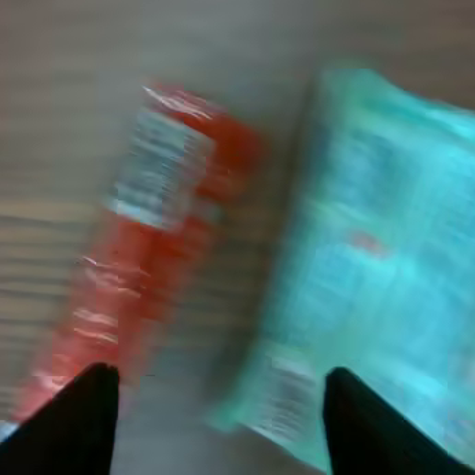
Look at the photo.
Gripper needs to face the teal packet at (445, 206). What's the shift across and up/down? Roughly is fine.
59 millimetres to the right; 27 millimetres up
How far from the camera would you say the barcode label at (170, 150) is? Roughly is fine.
roughly 146 millimetres
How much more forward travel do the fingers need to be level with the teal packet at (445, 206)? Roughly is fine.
roughly 39 millimetres
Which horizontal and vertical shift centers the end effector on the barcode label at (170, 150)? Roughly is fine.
18 millimetres to the left; 33 millimetres up
